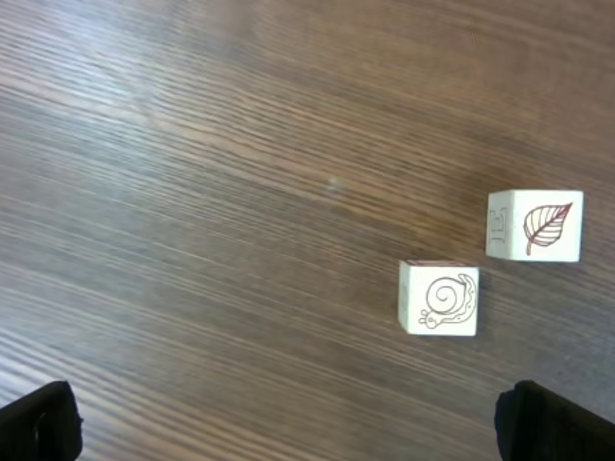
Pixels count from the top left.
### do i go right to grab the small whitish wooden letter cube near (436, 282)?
yes

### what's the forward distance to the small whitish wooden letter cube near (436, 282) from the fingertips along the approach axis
about 9.6 cm

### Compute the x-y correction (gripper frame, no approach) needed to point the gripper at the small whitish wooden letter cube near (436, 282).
right by 6.1 cm, then down by 2.5 cm

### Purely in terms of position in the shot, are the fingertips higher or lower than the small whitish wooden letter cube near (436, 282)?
lower

